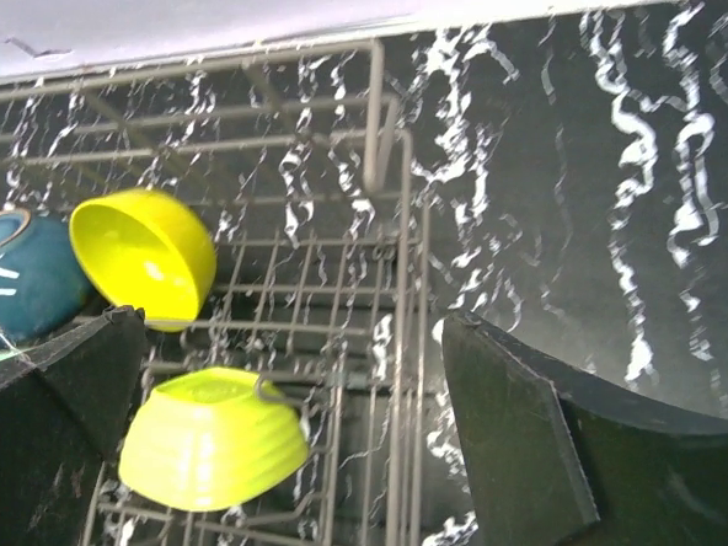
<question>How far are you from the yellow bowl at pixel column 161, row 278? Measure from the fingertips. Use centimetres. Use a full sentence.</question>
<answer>The distance from the fingertips to the yellow bowl at pixel column 161, row 278 is 29.2 centimetres.</answer>
